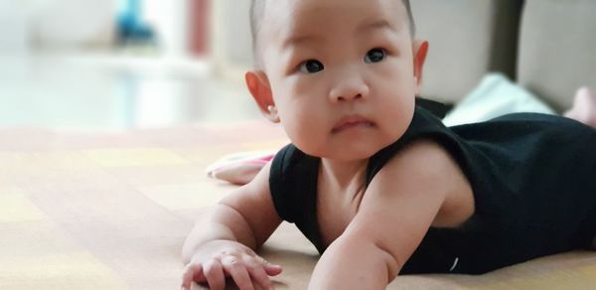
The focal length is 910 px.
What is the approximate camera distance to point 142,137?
1.57 metres

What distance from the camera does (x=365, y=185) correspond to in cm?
83

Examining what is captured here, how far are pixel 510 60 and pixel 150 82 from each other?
1.71 meters

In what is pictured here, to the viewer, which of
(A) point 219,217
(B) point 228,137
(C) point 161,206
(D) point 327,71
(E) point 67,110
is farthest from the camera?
(E) point 67,110

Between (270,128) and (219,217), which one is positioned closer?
(219,217)

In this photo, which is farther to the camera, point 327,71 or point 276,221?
point 276,221

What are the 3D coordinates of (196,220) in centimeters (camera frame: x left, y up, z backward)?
(12, -9, -105)

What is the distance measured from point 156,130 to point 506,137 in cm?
81

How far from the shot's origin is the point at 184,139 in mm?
1573

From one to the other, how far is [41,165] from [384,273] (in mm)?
707

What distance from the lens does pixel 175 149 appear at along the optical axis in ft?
4.86

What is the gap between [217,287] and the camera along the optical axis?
0.79m

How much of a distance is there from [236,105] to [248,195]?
1910 millimetres

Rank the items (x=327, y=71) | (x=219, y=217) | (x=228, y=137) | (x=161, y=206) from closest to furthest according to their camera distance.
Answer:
1. (x=327, y=71)
2. (x=219, y=217)
3. (x=161, y=206)
4. (x=228, y=137)

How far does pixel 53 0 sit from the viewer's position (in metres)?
4.08

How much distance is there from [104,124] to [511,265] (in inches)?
66.2

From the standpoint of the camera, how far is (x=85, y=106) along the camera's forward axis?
2.71 metres

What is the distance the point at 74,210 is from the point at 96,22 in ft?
10.6

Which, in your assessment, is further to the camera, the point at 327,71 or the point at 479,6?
the point at 479,6

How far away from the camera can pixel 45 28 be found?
4133mm

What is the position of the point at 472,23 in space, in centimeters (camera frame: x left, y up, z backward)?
(-36, 25, -186)

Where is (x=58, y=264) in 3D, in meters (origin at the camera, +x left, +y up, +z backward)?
(0.23, -0.12, -0.87)

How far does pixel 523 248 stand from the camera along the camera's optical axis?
898mm
